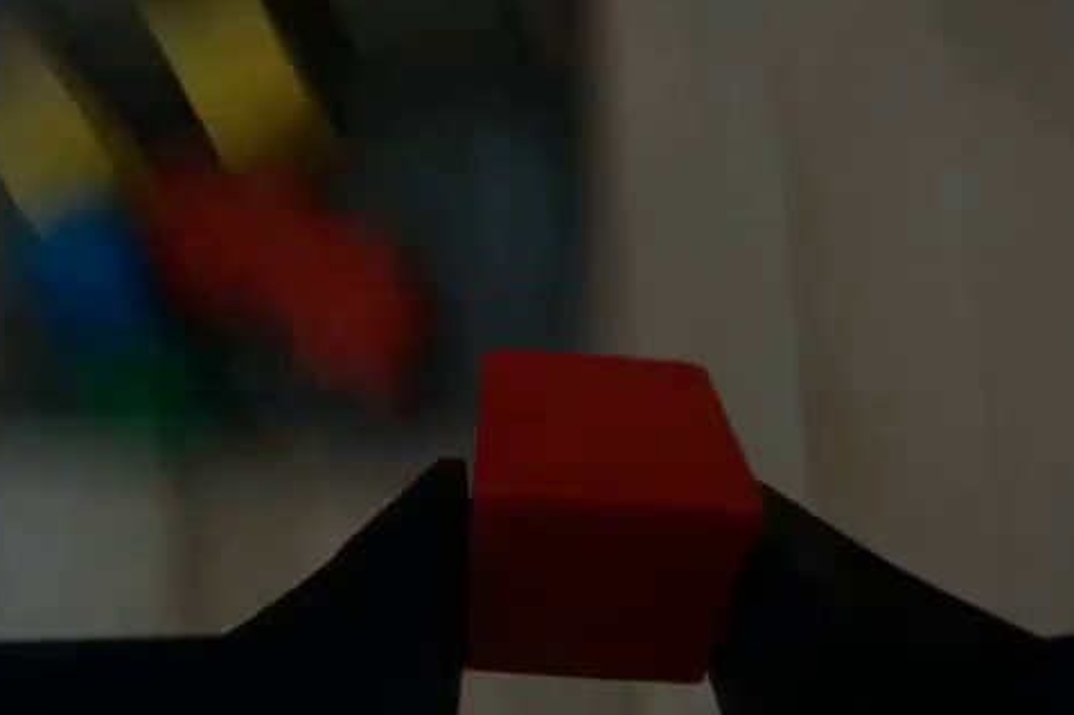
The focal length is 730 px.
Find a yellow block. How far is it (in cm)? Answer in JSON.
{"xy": [206, 16], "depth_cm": 19.3}
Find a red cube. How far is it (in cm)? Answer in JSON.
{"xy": [617, 490], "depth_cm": 7.8}
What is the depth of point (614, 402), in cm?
9.5
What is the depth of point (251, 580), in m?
0.211
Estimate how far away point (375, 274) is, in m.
0.180
